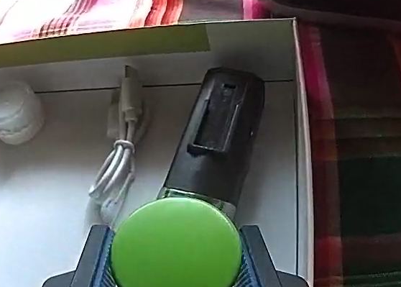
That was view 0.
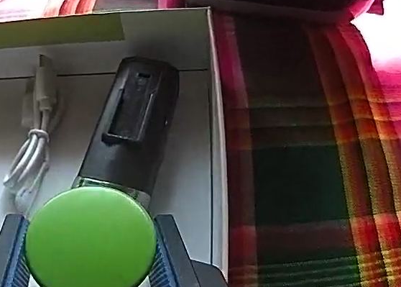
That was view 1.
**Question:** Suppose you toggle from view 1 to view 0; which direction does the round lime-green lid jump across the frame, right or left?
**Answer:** Right

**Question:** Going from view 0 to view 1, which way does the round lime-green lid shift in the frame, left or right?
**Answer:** Left

